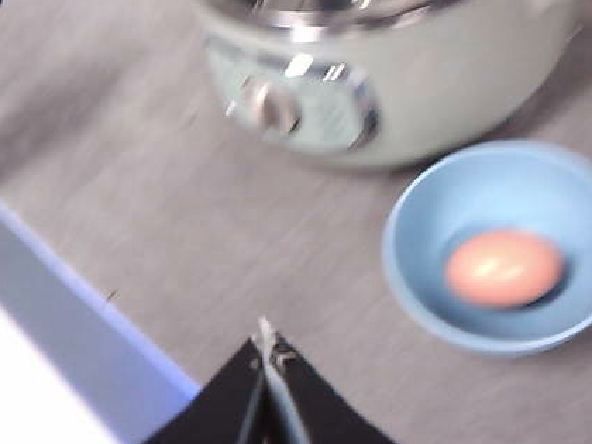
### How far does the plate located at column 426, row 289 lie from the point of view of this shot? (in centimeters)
I'd say 37.0 cm.

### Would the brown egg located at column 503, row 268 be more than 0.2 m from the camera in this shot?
yes

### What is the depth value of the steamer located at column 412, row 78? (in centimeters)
Approximately 35.1 cm.

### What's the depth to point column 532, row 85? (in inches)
Approximately 15.8 in.

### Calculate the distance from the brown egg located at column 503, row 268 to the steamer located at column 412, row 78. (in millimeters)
I'd say 115 mm.

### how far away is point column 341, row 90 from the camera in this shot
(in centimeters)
Somewhere near 35.3 cm.

